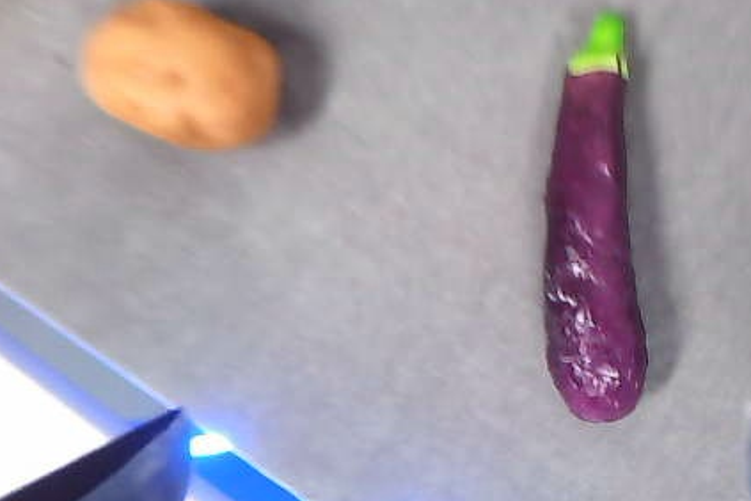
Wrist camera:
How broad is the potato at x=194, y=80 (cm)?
Something like 5.8 cm.

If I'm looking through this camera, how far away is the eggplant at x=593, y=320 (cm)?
31.6 cm from the camera.

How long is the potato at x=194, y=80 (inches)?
Around 3.3 in, longest side.

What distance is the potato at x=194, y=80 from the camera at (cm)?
33.3 cm.

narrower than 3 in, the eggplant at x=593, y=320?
yes

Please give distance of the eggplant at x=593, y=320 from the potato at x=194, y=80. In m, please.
About 0.191 m, straight-line.

